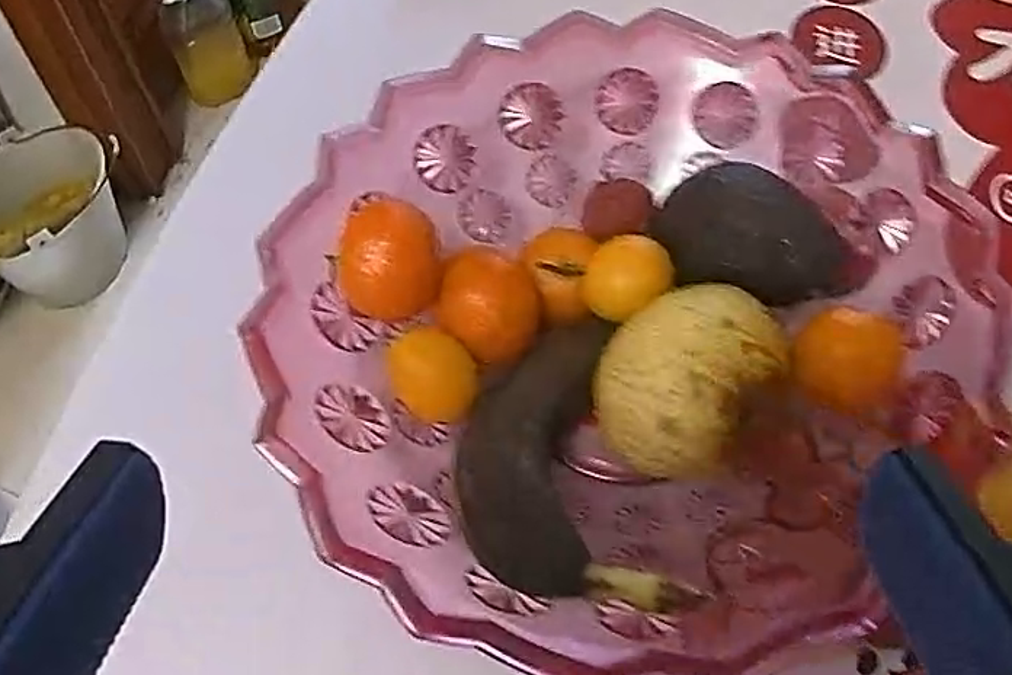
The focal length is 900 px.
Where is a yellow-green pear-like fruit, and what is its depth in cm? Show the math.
Pixel: (691, 378)
Edge pixels: (623, 463), (743, 289)
Apparent span = √((743 − 623)² + (463 − 289)²) = 211 px
True span ≈ 7.2 cm
Distance from the camera = focal length × true span ÷ apparent span = 900 × 7.2 ÷ 211 = 30.7 cm
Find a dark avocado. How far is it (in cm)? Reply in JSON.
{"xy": [749, 233], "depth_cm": 31.9}
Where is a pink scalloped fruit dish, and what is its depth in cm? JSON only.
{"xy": [349, 386], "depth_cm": 31.8}
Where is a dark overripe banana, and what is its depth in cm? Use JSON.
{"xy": [531, 473], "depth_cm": 28.4}
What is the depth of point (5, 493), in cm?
109.3
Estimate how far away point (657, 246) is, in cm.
33.2
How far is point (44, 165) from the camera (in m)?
1.276
